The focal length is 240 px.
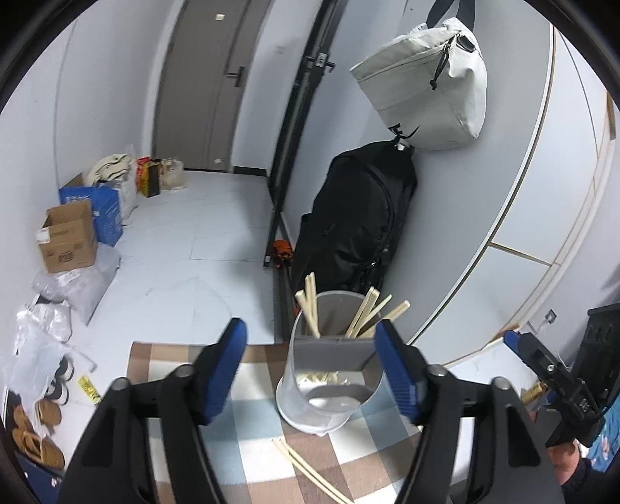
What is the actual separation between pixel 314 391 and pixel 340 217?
35.0 cm

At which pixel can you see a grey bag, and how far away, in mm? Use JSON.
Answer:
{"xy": [426, 85], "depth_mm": 245}

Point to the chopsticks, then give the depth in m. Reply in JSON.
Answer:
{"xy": [310, 310], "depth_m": 0.244}

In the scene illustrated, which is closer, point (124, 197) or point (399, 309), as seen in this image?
point (399, 309)

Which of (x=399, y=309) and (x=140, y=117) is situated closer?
(x=399, y=309)

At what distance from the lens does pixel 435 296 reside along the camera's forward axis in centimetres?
41.4

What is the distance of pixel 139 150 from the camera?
1605mm

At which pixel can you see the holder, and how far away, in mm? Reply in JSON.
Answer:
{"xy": [329, 372], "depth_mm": 279}

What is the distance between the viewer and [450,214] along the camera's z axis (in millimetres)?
380

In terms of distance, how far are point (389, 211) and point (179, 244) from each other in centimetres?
110.7

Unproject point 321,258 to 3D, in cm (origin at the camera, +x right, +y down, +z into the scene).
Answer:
(2.6, -1.5, 52.7)

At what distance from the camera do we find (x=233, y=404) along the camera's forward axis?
0.281 metres

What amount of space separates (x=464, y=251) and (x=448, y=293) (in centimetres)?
8.3

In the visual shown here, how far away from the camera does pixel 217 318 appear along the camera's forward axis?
2.864 ft

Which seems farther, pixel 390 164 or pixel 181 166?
pixel 181 166

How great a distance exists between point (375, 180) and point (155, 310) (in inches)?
35.14

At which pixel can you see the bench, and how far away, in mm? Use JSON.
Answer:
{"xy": [252, 438], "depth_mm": 248}

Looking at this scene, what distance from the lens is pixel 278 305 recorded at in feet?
3.303

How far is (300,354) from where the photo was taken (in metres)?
0.243

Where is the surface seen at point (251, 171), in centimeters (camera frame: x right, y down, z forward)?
(-58.2, -94.1, 223.5)

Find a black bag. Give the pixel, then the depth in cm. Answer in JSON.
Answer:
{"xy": [360, 217], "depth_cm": 42.7}

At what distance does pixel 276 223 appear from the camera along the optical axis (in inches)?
42.25
